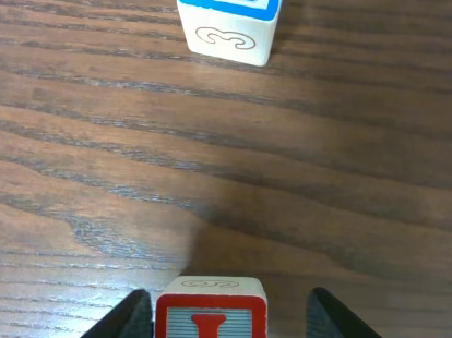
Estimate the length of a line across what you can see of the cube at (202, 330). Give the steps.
True size ≈ 2.7 cm
Edges: (156, 330), (265, 330)
Size in pixels = 265 − 156 = 109 px
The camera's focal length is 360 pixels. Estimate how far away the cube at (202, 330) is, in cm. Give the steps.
Distance = focal length × true size ÷ size in pixels = 360 × 2.7 ÷ 109 = 8.9 cm
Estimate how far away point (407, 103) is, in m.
0.127
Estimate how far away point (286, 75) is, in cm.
13.0
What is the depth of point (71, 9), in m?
0.136
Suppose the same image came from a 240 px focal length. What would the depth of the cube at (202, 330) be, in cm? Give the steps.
Distance = focal length × true size ÷ size in pixels = 240 × 2.7 ÷ 109 = 5.9 cm
